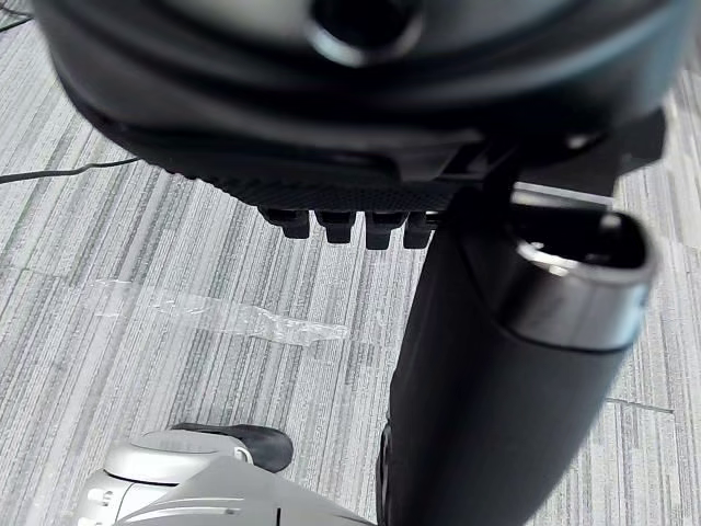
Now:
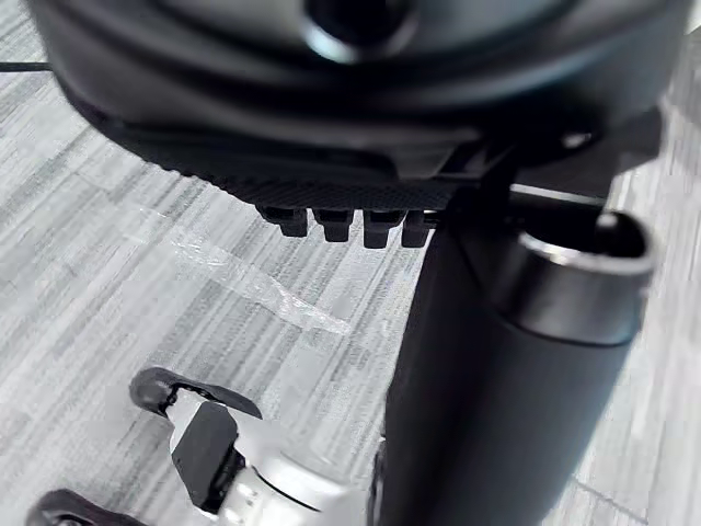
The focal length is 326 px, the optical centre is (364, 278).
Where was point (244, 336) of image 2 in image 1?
[250, 372]
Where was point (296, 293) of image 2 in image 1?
[284, 314]
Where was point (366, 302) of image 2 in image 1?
[355, 300]
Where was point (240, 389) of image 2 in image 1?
[264, 422]
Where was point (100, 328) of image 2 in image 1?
[107, 412]
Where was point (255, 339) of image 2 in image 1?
[261, 370]
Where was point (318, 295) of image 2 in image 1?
[306, 308]
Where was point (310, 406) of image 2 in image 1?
[334, 414]
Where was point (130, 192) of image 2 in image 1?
[89, 270]
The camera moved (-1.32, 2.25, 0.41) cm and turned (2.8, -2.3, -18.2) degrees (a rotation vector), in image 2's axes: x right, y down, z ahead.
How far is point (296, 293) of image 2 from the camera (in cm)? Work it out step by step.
Match in image 1: (284, 314)
Lens distortion: small
With the camera's turn undone = (284, 314) rotated by (-2.8, 2.3, 18.2) degrees = (288, 305)
Disparity in y = 305 − 293 = 12 px
Pixels from centre = 305 − 278 = 27 px
Depth = (focal length × move down − pixels from centre × move ahead) ÷ disparity = (326 × 2.25 − 27 × 0.41) ÷ 12 = (733.5 − 11.07) ÷ 12 = 722.43 ÷ 12 = 60.2 cm
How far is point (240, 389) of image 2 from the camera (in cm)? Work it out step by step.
Match in image 1: (264, 422)
Lens distortion: small
With the camera's turn undone = (264, 422) rotated by (-2.8, 2.3, 18.2) degrees = (234, 402)
Disparity in y = 402 − 389 = 13 px
Pixels from centre = 402 − 278 = 124 px
Depth = (focal length × move down − pixels from centre × move ahead) ÷ disparity = (326 × 2.25 − 124 × 0.41) ÷ 13 = (733.5 − 50.84) ÷ 13 = 682.66 ÷ 13 = 52.5 cm
